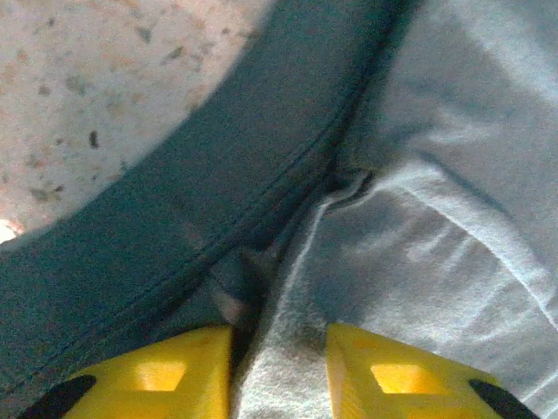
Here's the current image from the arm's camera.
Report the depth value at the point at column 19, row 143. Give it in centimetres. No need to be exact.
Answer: 7 centimetres
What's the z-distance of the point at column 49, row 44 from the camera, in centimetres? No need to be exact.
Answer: 6 centimetres
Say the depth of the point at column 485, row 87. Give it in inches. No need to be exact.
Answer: 4 inches
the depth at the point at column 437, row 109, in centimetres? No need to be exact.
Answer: 10 centimetres
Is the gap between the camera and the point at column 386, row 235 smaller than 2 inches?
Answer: no
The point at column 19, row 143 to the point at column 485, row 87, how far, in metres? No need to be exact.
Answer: 0.12 metres
